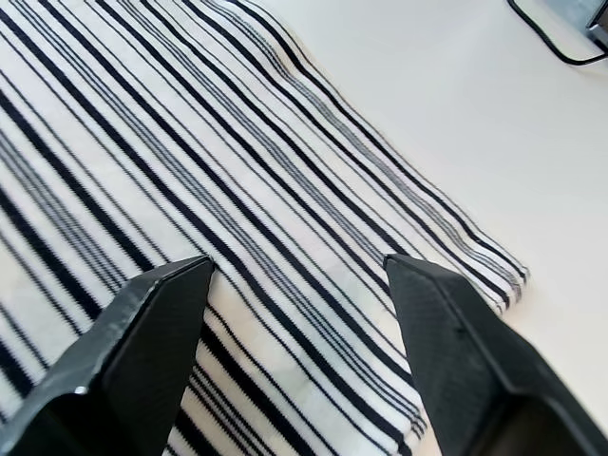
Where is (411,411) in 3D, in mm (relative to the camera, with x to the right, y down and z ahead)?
(37, 56, 97)

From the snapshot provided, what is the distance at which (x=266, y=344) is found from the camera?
97mm

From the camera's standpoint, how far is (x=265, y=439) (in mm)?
87

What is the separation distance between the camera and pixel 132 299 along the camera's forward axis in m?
0.07

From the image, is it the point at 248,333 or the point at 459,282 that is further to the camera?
the point at 248,333

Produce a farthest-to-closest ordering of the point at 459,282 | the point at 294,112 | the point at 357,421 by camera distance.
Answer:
the point at 294,112
the point at 357,421
the point at 459,282

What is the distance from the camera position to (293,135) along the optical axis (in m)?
0.13

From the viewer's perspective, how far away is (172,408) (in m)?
0.07

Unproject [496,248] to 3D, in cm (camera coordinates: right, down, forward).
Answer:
(9.7, 0.1, 14.4)

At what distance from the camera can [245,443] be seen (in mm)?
86

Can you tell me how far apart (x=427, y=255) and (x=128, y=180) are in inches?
4.92

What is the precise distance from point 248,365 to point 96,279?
5.4cm

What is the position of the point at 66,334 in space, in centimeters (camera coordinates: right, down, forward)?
(-6.6, 2.5, 8.1)

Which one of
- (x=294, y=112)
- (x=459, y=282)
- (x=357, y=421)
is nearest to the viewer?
(x=459, y=282)

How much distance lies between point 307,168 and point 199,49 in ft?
0.25

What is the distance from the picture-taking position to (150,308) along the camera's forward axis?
0.06 m

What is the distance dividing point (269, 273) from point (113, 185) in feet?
0.20

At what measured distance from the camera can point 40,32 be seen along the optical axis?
0.373 ft

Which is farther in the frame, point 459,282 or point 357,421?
point 357,421

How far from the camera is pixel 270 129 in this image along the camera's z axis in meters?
0.13

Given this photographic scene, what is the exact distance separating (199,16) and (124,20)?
0.03 metres

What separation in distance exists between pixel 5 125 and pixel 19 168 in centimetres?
1.9

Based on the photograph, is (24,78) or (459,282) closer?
(459,282)
